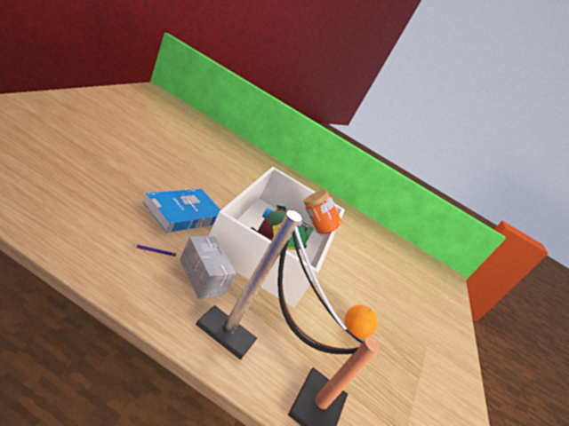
distance from camera to the jar at x=323, y=212? Use a full sentence. The jar at x=323, y=212 sits 101.7 centimeters from the camera.
Identify whichever of point x=273, y=172 and the box at x=207, y=266 lies farther from the camera. Use a full sentence. Of point x=273, y=172 and the box at x=207, y=266, the one with the larger depth is point x=273, y=172.
For this image, determine the depth of the book at x=181, y=209. Use a full sentence. The book at x=181, y=209 lies at roughly 97.2 centimeters from the camera.
How far back from the lens is point x=76, y=367? Use a full sentence. Looking through the camera, point x=76, y=367 is about 126.5 centimeters away.
What depth does the camera see point x=443, y=320 at? Use a full sentence. From the lens, point x=443, y=320 is about 116.6 centimeters away.
Give the range difference of point x=164, y=414 relative to point x=236, y=286. Use a full sentence. With point x=236, y=286 set to zero depth, point x=164, y=414 sits at 39.1 centimeters.
